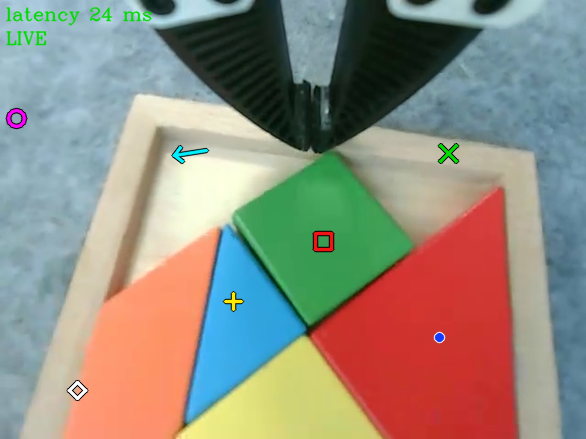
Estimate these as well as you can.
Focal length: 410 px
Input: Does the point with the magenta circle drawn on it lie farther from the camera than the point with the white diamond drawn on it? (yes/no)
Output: Yes
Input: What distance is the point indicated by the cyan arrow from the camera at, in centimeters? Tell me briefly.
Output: It's about 12.3 cm away.
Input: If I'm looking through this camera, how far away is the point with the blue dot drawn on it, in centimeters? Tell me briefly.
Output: 10.0 cm or so.
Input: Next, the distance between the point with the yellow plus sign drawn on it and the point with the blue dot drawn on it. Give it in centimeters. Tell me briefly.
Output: 5.1 cm or so.
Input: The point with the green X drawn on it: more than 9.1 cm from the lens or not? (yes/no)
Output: Yes
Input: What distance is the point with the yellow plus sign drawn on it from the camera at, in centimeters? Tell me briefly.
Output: Roughly 10.2 cm from the viewpoint.
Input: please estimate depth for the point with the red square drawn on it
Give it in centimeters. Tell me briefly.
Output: It's 10.8 cm away.
